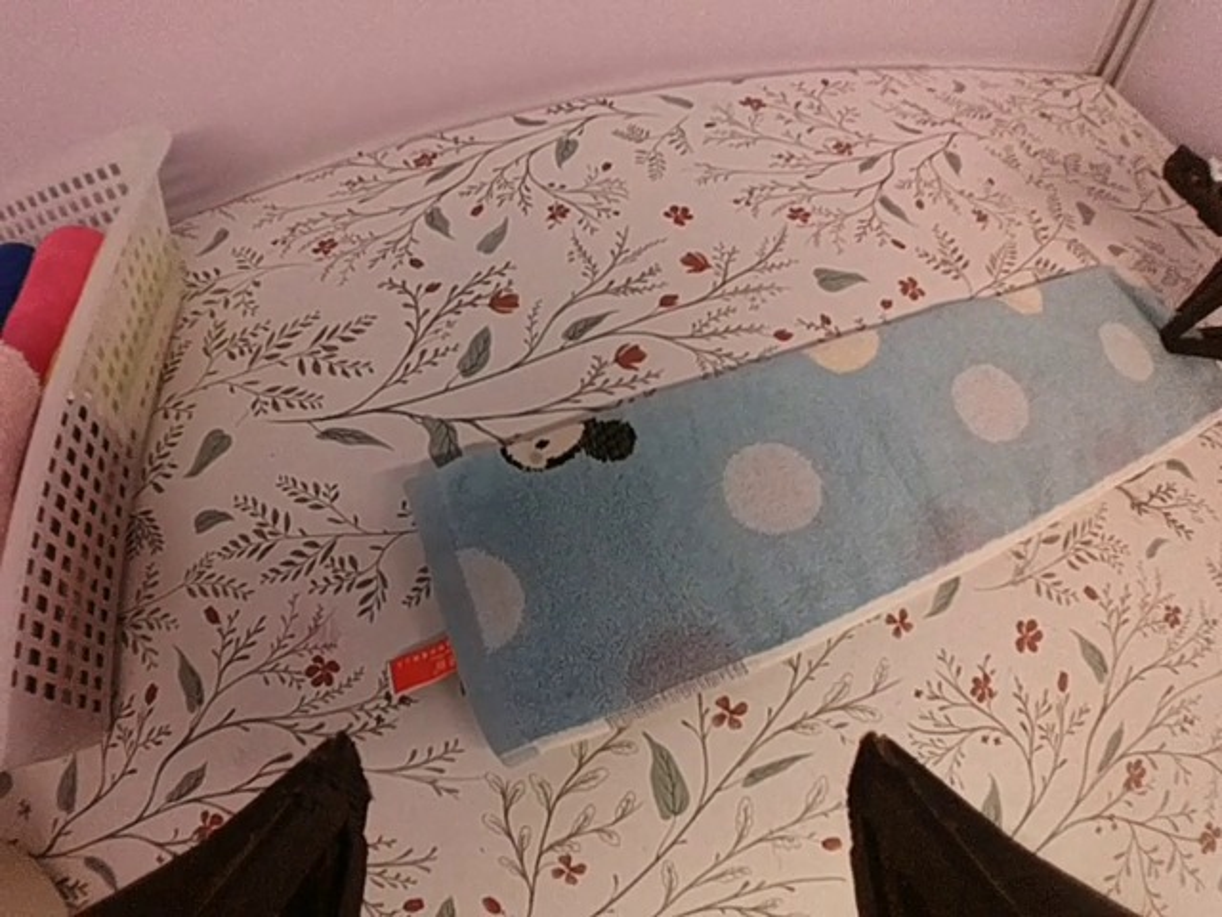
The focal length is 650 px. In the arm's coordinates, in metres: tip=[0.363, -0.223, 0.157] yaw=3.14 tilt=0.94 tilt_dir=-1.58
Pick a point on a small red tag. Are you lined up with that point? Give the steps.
Small red tag: pixel (422, 667)
Where the gripper would land if lowered straight down: (602, 777)
Gap right in the image ≈ -0.072 m
Gap up in the image ≈ 0.041 m
Image right, in the arm's axes = (cos(yaw), sin(yaw)) = (cos(3.14), sin(3.14)) = (-1.000, 0.002)
Image up, in the arm's axes = (-sin(yaw), cos(yaw)) = (-0.002, -1.000)
Move = gap right * image right + gap up * image up = -0.072 * (-1.000, 0.002) + 0.041 * (-0.002, -1.000) = (0.072, -0.041) m
New position = tip + move = (0.363, -0.223) + (0.072, -0.041) = (0.435, -0.264) m
Length of the move = sqrt(0.072^2 + (-0.041)^2) = 0.083 m
Lined up (within 0.02 m)? 0.083 >= 0.02, so no
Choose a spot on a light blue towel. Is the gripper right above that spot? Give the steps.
Light blue towel: pixel (652, 549)
Where the gripper would land if lowered straight down: (602, 777)
Gap right in the image ≈ 0.021 m
Gap up in the image ≈ 0.093 m
Image right, in the arm's axes = (cos(yaw), sin(yaw)) = (cos(3.14), sin(3.14)) = (-1.000, 0.002)
Image up, in the arm's axes = (-sin(yaw), cos(yaw)) = (-0.002, -1.000)
Move = gap right * image right + gap up * image up = 0.021 * (-1.000, 0.002) + 0.093 * (-0.002, -1.000) = (-0.021, -0.093) m
New position = tip + move = (0.363, -0.223) + (-0.021, -0.093) = (0.342, -0.316) m
Length of the move = sqrt((-0.021)^2 + (-0.093)^2) = 0.095 m
Lined up (within 0.02 m)? 0.095 >= 0.02, so no
